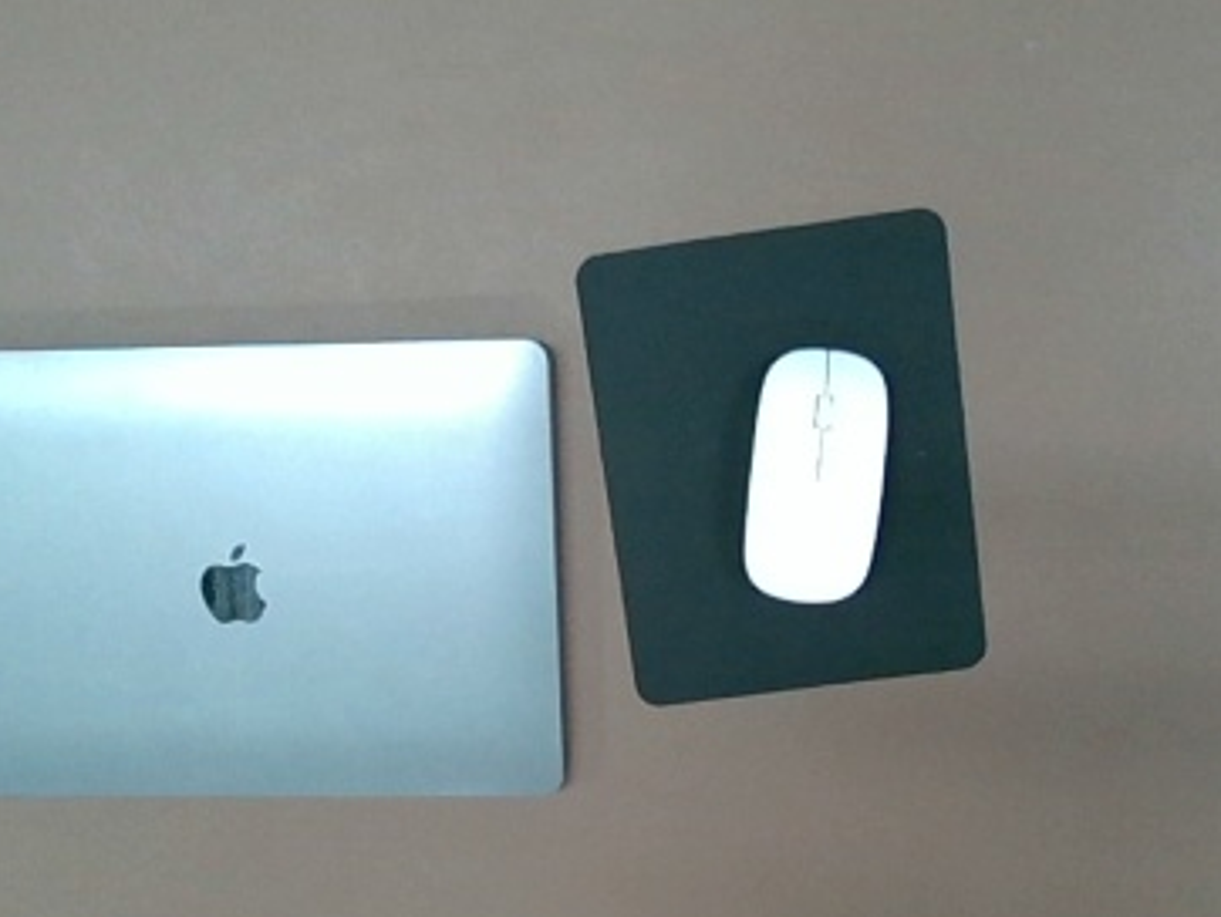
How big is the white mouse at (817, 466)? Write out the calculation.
Physical size ≈ 11.1 cm
Edge pixels: (804, 603), (829, 348)
Apparent size = sqrt((829 - 804)^2 + (603 - 348)^2) = 256 px
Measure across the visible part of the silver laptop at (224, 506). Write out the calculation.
Physical size ≈ 21.1 cm
Edge pixels: (221, 349), (230, 794)
Apparent size = sqrt((230 - 221)^2 + (794 - 349)^2) = 445 px
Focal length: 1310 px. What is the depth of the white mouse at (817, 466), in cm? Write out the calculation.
Depth = focal length * physical size / apparent size = 1310 * 11.1 / 256 = 56.8 cm
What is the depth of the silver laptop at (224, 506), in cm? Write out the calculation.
Depth = focal length * physical size / apparent size = 1310 * 21.1 / 445 = 62.1 cm
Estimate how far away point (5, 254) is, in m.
0.586
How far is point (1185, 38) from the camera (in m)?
0.553
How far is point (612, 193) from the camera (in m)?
0.573
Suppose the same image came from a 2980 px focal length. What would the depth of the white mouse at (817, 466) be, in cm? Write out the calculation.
Depth = focal length * physical size / apparent size = 2980 * 11.1 / 256 = 129.2 cm
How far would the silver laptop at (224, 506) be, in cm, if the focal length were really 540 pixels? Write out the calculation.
Depth = focal length * physical size / apparent size = 540 * 21.1 / 445 = 25.6 cm
